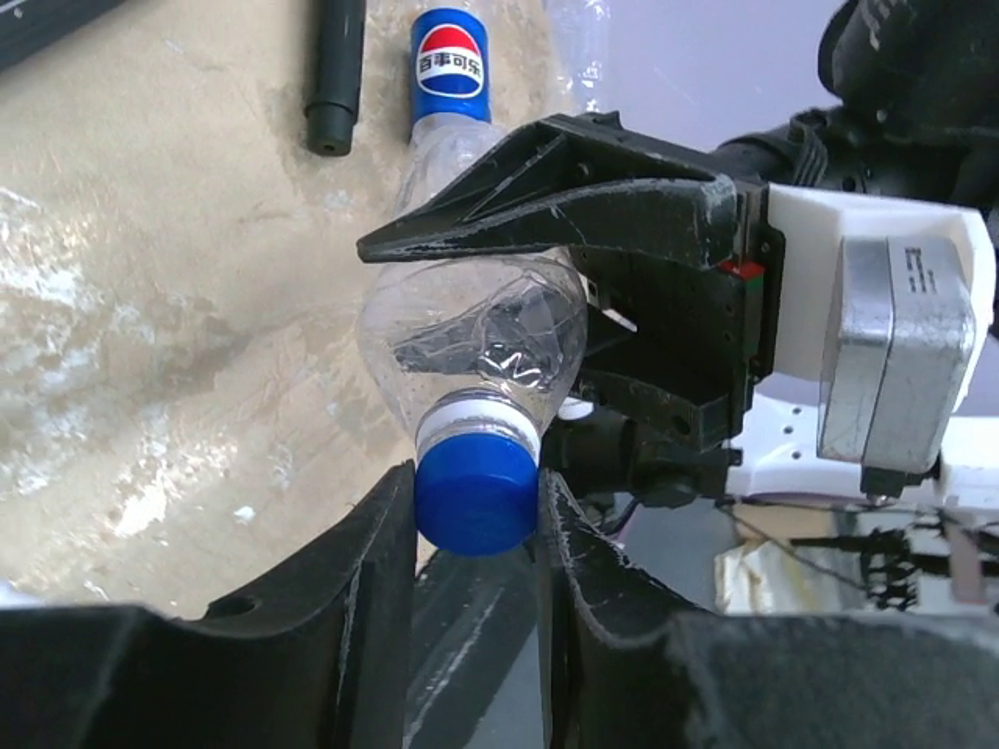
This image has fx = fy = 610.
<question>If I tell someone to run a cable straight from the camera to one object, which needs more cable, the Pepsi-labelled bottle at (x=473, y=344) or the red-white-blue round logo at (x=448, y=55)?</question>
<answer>the red-white-blue round logo</answer>
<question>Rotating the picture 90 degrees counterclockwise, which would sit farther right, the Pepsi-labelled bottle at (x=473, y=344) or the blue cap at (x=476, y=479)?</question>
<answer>the blue cap</answer>
